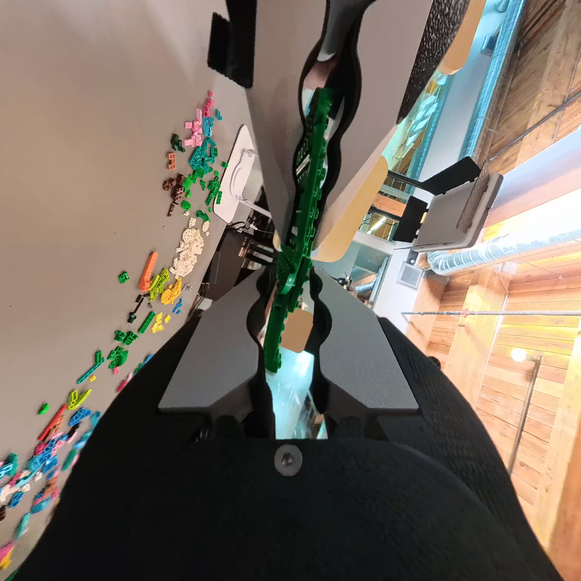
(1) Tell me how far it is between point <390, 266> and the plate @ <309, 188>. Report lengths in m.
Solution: approximately 4.56 metres
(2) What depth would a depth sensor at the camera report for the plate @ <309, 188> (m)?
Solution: approximately 0.10 metres
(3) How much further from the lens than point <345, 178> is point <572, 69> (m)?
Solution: approximately 3.16 metres
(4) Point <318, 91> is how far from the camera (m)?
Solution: approximately 0.10 metres
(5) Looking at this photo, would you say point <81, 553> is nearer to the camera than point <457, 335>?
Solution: yes
